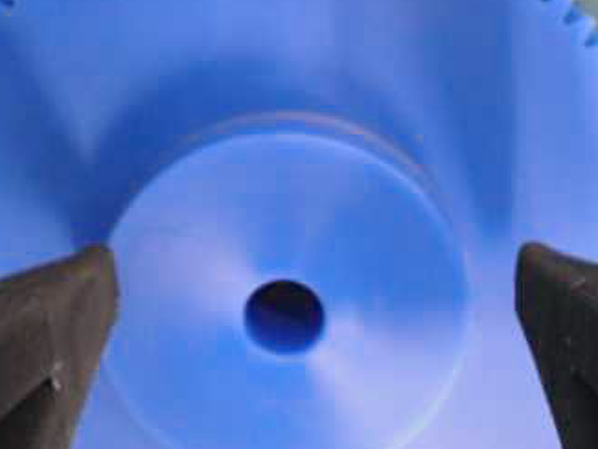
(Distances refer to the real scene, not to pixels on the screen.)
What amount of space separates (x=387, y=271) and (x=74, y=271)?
0.04 m

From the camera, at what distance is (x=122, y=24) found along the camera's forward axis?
0.17 m

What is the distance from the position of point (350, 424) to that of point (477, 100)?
51 millimetres

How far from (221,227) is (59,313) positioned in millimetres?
31

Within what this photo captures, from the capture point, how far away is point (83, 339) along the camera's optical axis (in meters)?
0.15

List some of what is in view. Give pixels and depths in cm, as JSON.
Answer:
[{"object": "small gear", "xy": [282, 315], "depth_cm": 17.9}]

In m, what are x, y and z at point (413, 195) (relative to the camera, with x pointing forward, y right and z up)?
(0.165, 0.016, 0.004)

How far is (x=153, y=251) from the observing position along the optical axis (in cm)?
16.9

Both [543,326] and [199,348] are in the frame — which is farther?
[199,348]

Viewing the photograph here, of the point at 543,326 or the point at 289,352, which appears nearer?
the point at 543,326

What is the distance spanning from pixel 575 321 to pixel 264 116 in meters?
0.06

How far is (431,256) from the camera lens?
0.17 metres

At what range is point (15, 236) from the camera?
176 millimetres

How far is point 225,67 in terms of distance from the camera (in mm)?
166

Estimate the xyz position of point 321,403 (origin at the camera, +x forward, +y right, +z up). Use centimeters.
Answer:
(17.4, 0.3, -2.7)

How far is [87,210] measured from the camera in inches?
6.83

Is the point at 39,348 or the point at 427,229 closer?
the point at 39,348

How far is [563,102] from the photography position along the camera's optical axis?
0.562ft
